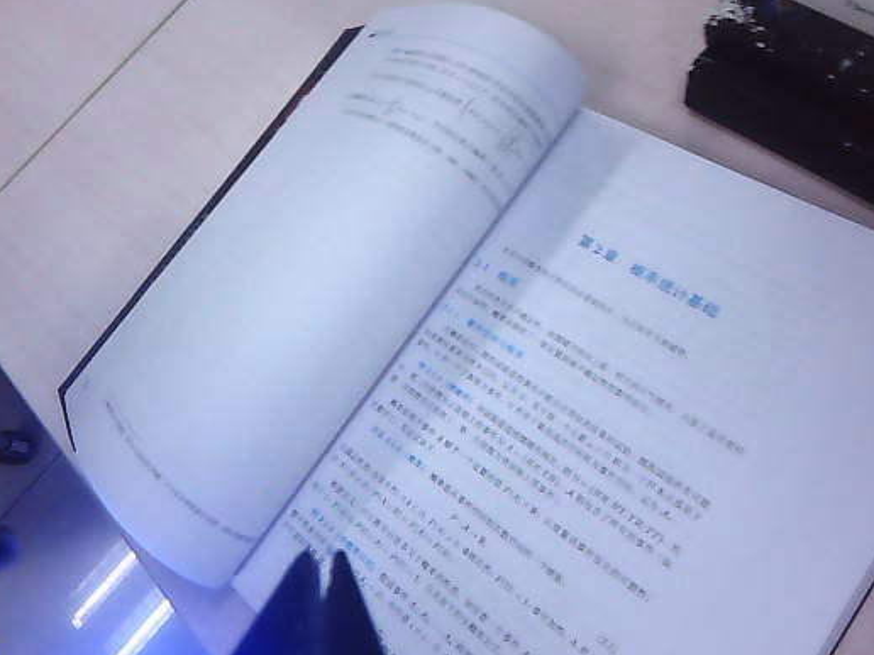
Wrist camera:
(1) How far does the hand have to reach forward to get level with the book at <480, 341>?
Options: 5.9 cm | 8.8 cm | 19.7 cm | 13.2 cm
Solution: 19.7 cm
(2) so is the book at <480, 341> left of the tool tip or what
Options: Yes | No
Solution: No
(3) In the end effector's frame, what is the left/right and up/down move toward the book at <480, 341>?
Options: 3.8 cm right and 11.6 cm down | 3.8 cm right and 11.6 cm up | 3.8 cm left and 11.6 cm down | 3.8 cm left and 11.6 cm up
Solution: 3.8 cm right and 11.6 cm down
